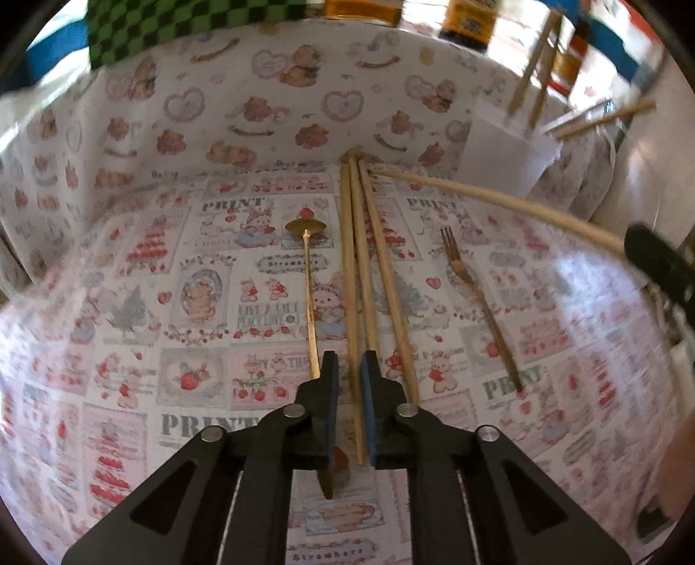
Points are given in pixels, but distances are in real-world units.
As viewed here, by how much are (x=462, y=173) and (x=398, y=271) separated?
0.152 meters

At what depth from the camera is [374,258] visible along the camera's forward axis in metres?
0.179

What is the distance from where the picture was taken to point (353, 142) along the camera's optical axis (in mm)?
227

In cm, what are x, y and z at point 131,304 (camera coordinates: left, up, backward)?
(14.1, -0.9, -13.4)

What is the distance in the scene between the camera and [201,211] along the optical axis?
18.9cm

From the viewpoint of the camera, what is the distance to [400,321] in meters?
0.149

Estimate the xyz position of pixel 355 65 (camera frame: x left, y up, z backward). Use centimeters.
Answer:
(-0.8, 18.4, -16.1)

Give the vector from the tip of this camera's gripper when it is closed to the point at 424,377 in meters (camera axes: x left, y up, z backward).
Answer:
(-0.043, -0.012, -0.004)

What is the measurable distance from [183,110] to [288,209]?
0.131 metres

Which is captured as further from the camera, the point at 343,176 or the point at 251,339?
the point at 343,176

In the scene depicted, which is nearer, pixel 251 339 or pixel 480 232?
pixel 251 339

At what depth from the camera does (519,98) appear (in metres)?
0.128

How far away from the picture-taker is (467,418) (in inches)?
4.80

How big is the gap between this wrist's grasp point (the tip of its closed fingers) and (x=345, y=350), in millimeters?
8

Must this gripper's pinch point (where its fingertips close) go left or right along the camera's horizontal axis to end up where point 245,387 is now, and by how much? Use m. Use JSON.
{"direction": "left", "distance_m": 0.050}

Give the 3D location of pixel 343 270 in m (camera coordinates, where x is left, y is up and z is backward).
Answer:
(0.002, 0.012, -0.167)

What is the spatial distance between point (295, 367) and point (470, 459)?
0.307ft

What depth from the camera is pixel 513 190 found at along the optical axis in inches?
8.04

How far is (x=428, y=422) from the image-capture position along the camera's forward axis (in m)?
0.072

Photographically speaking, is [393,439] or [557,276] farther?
[557,276]

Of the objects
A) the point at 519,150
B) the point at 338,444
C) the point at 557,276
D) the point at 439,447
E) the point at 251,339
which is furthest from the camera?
the point at 557,276

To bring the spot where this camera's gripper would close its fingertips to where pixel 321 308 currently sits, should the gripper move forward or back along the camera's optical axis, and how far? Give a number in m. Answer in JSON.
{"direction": "forward", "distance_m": 0.021}

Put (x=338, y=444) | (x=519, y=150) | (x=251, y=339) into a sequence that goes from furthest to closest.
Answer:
(x=519, y=150) > (x=251, y=339) > (x=338, y=444)

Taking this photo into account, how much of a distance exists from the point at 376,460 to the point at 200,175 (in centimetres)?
26.8

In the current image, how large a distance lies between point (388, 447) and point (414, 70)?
265mm

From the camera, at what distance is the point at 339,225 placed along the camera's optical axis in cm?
19.3

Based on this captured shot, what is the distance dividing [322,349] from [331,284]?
0.140ft
